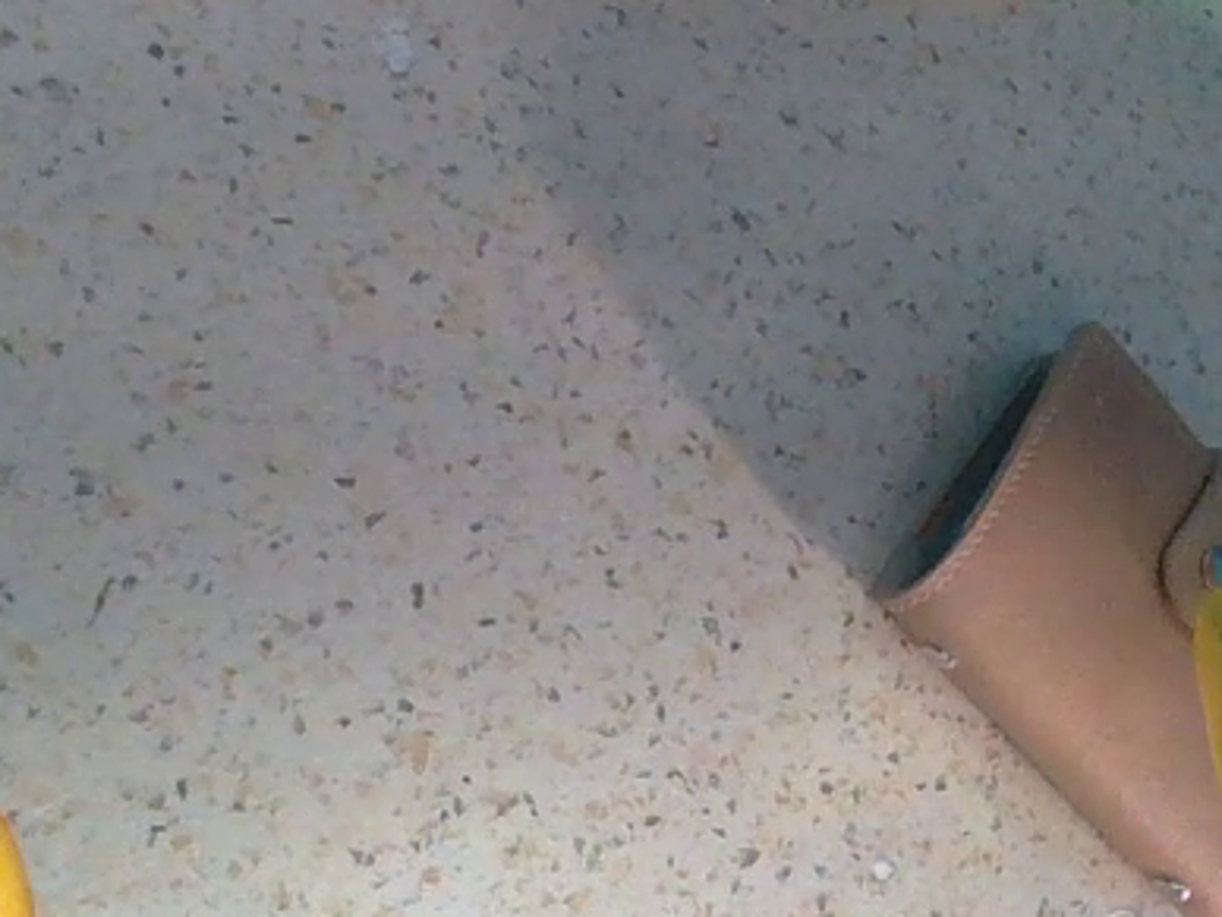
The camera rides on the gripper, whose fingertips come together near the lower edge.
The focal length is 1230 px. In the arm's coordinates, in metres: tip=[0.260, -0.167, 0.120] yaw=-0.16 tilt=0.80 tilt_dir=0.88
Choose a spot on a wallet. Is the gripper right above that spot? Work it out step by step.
Wallet: pixel (1062, 565)
Spot straight below the gripper: (303, 783)
Offset right in the image ≈ 0.137 m
Offset up in the image ≈ 0.037 m
Image right, in the arm's axes = (cos(yaw), sin(yaw)) = (cos(-0.16), sin(-0.16)) = (0.987, -0.159)
Image up, in the arm's axes = (-sin(yaw), cos(yaw)) = (0.159, 0.987)
Move = offset right × image right + offset up × image up = 0.137 × (0.987, -0.159) + 0.037 × (0.159, 0.987) = (0.141, 0.015) m
Target = tip + move = (0.260, -0.167) + (0.141, 0.015) = (0.401, -0.152) m
Distance to move = √(0.141² + 0.015²) = 0.142 m
Lined up (within 0.02 m)? 0.142 ≥ 0.02, so no
